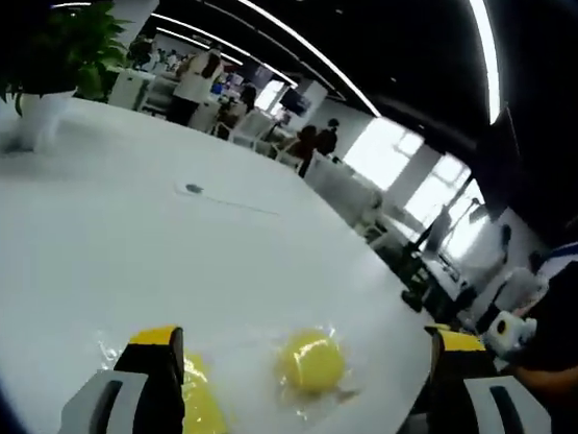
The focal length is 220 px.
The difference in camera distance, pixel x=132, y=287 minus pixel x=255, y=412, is 44 millimetres.
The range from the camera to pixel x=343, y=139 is 5415 millimetres.
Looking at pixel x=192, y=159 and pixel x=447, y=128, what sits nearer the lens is pixel x=192, y=159.
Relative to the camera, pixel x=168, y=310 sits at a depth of 211 millimetres.
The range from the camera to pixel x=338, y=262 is 575 millimetres.
